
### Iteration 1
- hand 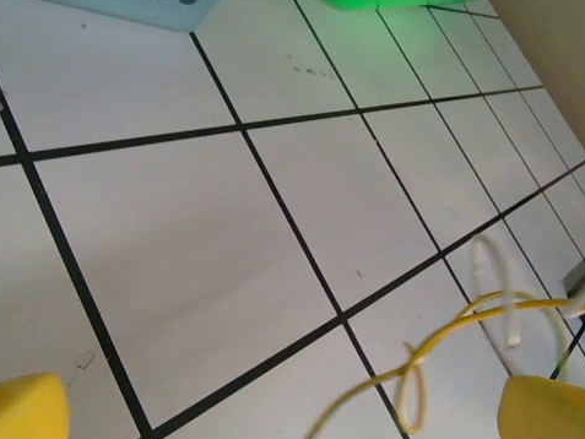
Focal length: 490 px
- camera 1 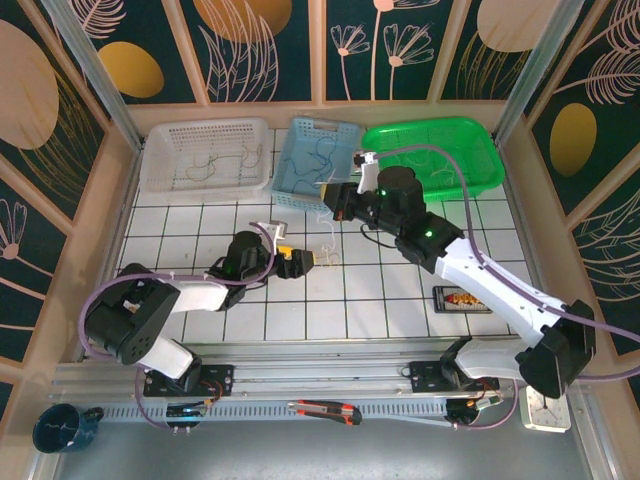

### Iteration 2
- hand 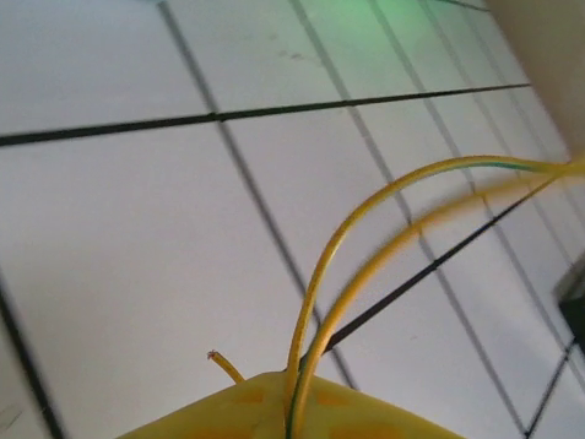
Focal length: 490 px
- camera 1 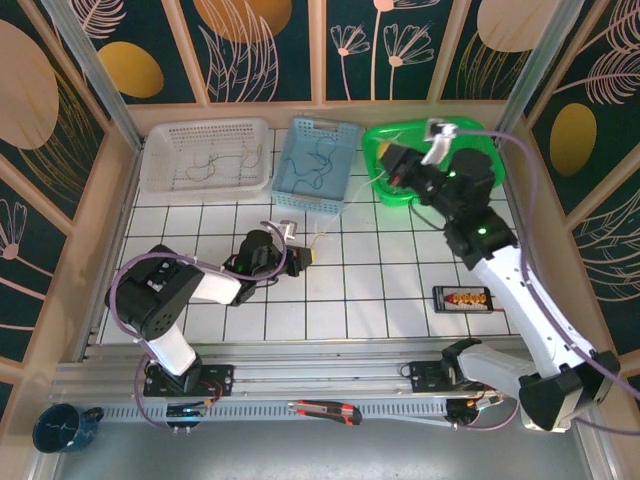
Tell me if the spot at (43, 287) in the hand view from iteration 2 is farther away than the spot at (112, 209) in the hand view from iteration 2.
No.

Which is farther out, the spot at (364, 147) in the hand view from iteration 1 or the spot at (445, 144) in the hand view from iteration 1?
spot at (445, 144) in the hand view from iteration 1

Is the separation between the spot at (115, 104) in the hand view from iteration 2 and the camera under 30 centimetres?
Yes.

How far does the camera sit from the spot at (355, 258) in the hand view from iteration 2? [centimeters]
21.8

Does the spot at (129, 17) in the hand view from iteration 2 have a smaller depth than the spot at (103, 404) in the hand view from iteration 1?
No.

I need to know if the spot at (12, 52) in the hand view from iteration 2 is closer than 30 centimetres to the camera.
Yes.

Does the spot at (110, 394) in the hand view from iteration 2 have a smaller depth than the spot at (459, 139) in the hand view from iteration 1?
Yes.

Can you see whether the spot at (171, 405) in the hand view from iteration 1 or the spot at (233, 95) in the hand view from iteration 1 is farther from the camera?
spot at (233, 95) in the hand view from iteration 1

